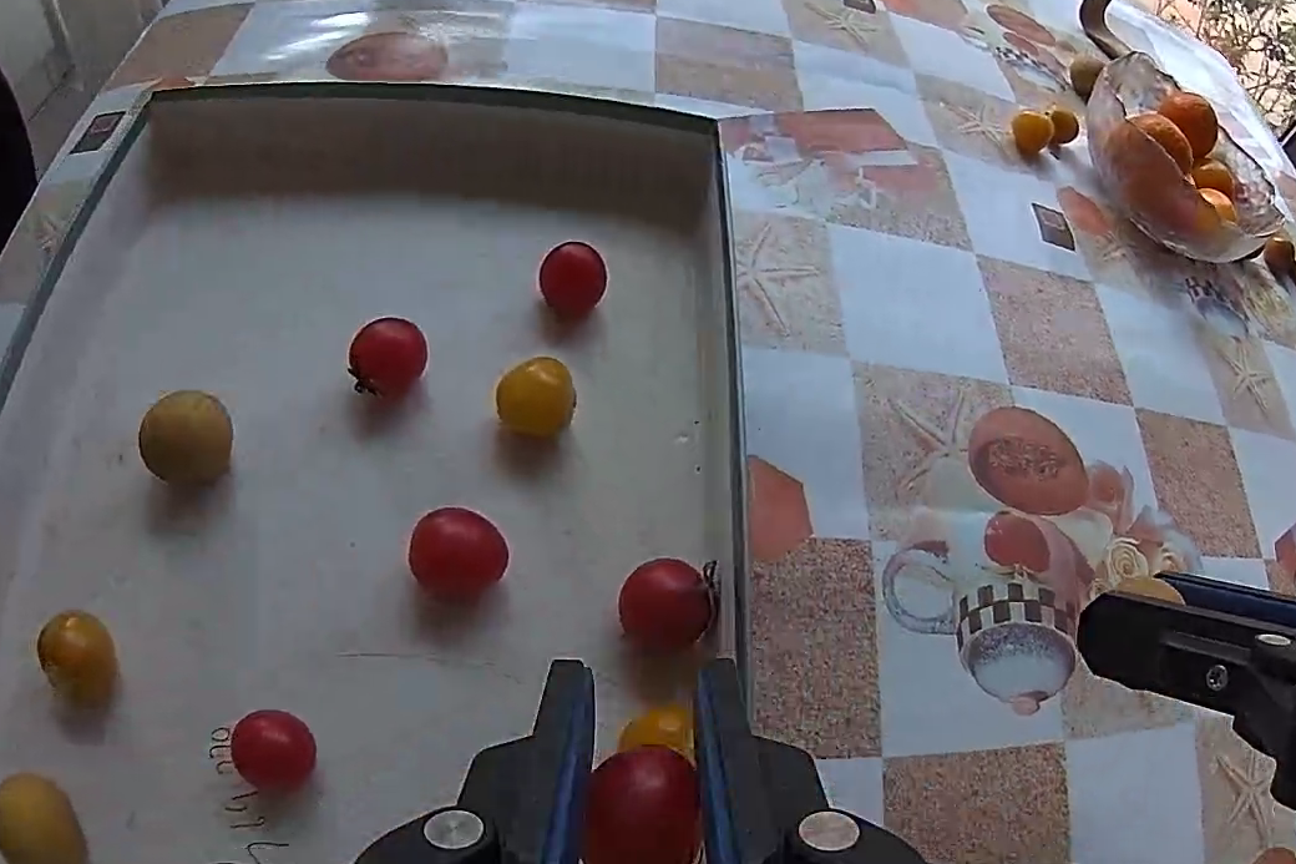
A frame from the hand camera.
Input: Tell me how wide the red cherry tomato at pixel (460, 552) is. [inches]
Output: 0.9 inches
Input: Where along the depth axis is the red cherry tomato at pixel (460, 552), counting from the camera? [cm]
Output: 17.7 centimetres
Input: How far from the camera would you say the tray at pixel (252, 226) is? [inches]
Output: 9.0 inches
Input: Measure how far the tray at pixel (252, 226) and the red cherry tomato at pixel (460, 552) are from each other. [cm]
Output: 14.9 centimetres
